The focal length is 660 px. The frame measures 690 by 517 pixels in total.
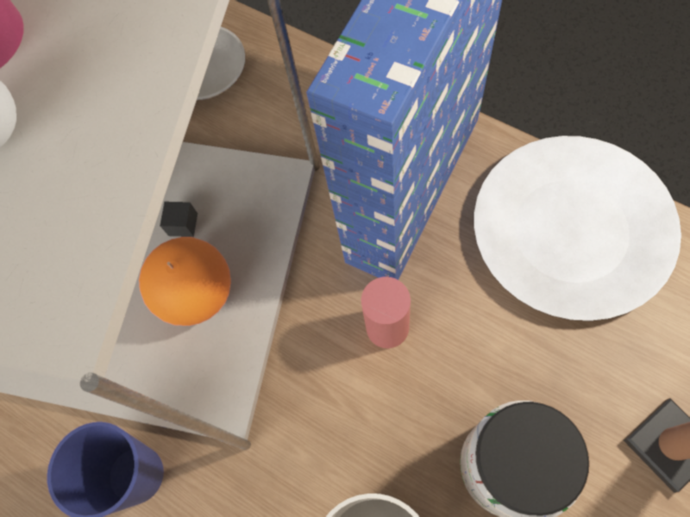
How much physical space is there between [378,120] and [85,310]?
0.185m

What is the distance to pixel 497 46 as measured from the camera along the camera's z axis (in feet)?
5.216

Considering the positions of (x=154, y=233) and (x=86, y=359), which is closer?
(x=86, y=359)

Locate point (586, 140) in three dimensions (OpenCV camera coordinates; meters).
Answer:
(0.240, -0.118, 0.653)

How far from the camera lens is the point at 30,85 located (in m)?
0.356

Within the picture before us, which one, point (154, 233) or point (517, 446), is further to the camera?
point (154, 233)

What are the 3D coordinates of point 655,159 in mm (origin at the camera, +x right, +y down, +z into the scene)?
(683, -217, 1452)

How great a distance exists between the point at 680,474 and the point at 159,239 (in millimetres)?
516

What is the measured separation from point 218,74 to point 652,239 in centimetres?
48.4

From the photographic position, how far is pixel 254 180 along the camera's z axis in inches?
26.59

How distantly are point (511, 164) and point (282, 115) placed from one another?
9.80 inches

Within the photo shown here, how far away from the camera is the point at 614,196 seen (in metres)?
0.646

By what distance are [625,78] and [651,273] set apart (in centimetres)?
108.5

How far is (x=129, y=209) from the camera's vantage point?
0.325 meters

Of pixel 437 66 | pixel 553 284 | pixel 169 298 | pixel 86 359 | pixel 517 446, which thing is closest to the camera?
pixel 86 359

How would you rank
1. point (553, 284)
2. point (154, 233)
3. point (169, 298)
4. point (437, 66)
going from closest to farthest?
point (437, 66) → point (169, 298) → point (553, 284) → point (154, 233)

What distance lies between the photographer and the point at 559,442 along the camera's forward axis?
1.542ft

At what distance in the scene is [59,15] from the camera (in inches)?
14.65

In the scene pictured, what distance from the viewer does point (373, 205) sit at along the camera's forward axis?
48.5 centimetres

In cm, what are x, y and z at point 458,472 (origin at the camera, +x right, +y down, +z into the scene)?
(9.8, 18.6, 57.2)

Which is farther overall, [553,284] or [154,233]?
[154,233]

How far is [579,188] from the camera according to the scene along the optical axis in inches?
25.71

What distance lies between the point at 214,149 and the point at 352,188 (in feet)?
0.878
